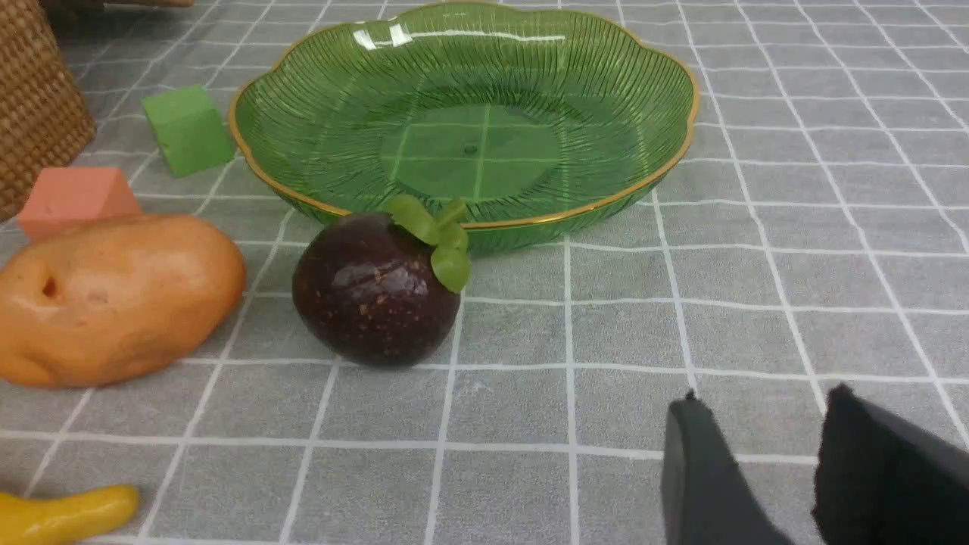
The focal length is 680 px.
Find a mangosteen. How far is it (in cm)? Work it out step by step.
Pixel: (375, 292)
Opposite edges: (292, 281), (467, 281)
Span in the image = 467 - 292 = 175 px
Physical span: about 6.6 cm
Distance = focal length * physical span / span in the image = 680 * 6.6 / 175 = 25.6 cm
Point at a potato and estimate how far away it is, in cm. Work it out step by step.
Pixel: (113, 299)
Opposite edges: (123, 217), (123, 380)
Span in the image = 380 - 217 = 163 px
Physical span: about 6.4 cm
Distance = focal length * physical span / span in the image = 680 * 6.4 / 163 = 26.7 cm
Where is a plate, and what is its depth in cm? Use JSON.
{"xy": [468, 144], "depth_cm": 41.4}
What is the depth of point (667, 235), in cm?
34.7
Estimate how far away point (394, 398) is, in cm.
27.6
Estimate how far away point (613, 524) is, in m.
0.236
